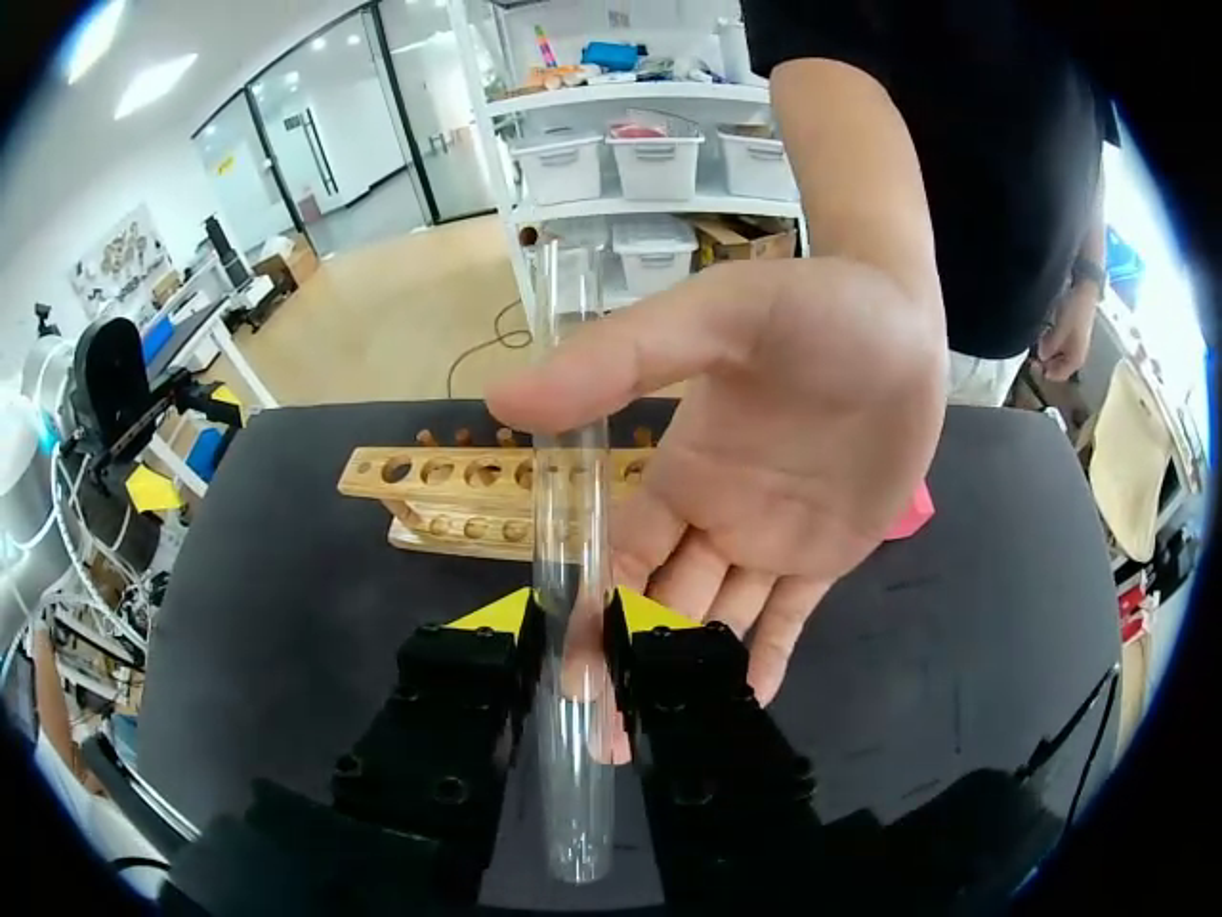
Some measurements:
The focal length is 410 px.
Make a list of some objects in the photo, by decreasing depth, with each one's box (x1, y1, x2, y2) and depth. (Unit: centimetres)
- cardboard box: [252, 237, 319, 288], 276.6 cm
- white plastic bin: [611, 214, 697, 298], 131.3 cm
- cardboard box: [689, 216, 798, 267], 122.4 cm
- white shelf: [512, 181, 802, 225], 112.5 cm
- white plastic bin: [512, 130, 603, 204], 108.0 cm
- white plastic bin: [605, 130, 705, 201], 103.6 cm
- white plastic bin: [718, 132, 800, 201], 100.7 cm
- pink object: [886, 481, 934, 541], 21.1 cm

